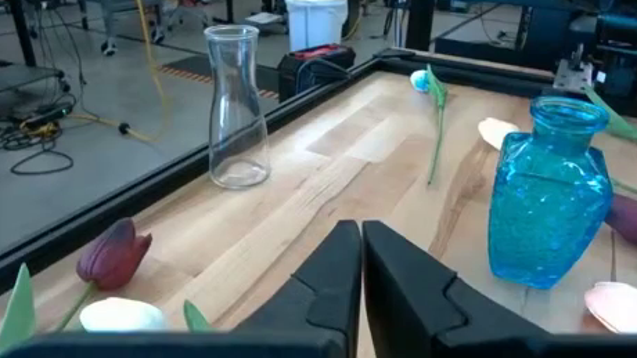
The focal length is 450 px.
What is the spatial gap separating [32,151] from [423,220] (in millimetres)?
2411

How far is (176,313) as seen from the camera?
0.953 feet

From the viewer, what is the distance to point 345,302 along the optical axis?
0.067 m

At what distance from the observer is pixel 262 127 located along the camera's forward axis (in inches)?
16.67

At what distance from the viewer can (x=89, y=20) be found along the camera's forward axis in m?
4.352

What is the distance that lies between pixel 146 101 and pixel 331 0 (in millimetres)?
1400

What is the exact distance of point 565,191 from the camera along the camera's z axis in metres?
0.279

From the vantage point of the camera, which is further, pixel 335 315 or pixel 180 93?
pixel 180 93

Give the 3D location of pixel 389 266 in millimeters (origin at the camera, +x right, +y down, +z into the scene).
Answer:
(13, 16, 81)

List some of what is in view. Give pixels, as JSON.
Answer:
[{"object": "clear glass carafe", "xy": [236, 104]}, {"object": "blue glass vase", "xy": [549, 199]}]

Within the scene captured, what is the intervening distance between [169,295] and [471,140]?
385 mm

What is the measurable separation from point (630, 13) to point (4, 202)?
7.081ft

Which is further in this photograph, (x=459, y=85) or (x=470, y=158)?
(x=459, y=85)

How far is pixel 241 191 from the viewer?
41.9 centimetres

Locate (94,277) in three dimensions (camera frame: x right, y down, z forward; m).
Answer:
(-0.143, 0.062, 0.288)

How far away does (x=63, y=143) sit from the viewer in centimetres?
232.7

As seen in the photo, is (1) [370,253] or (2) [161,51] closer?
(1) [370,253]

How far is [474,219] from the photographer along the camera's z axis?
39.2 centimetres
